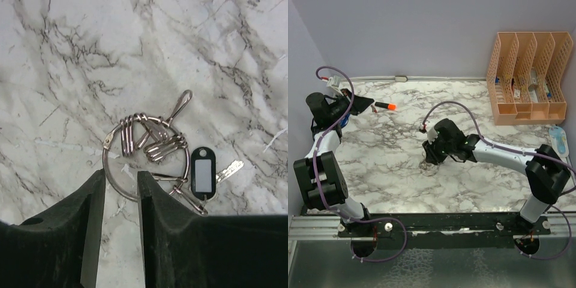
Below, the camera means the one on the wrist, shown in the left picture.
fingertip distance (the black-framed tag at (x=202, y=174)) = 99 mm
